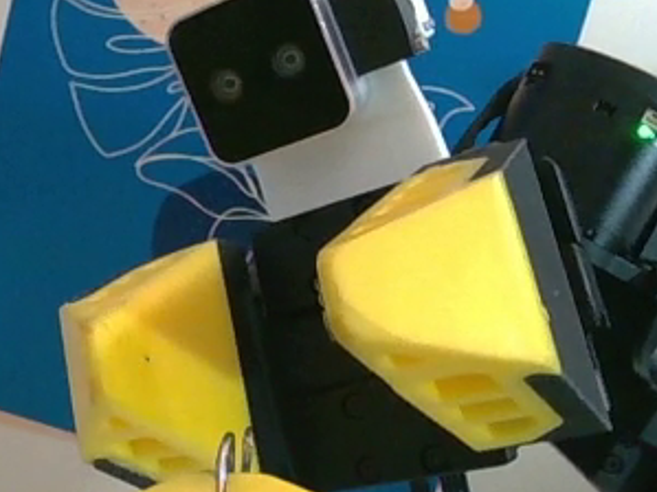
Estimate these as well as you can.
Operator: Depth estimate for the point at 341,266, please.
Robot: Maybe 13.3 cm.
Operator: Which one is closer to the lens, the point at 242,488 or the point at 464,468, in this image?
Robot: The point at 242,488 is in front.
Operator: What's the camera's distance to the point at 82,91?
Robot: About 64.1 cm.
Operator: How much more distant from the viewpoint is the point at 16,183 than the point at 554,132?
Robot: Looks like 38.2 cm.
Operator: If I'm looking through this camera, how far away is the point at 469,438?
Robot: Estimated at 16.0 cm.
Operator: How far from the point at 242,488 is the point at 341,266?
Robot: About 5.2 cm apart.
